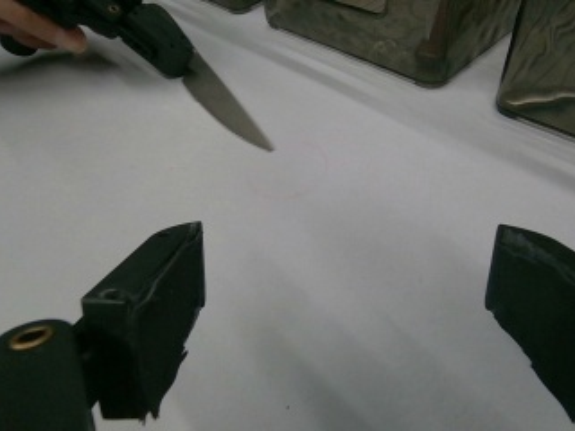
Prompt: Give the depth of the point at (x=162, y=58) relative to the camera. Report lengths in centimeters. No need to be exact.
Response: 25 centimeters.

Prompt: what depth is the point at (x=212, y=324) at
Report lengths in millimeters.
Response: 141 millimeters.

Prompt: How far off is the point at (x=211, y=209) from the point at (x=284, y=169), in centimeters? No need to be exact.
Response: 4 centimeters.

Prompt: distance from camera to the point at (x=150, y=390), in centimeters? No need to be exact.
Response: 7 centimeters.

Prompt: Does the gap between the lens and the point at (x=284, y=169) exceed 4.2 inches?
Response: Yes.

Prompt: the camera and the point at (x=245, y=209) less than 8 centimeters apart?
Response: No.

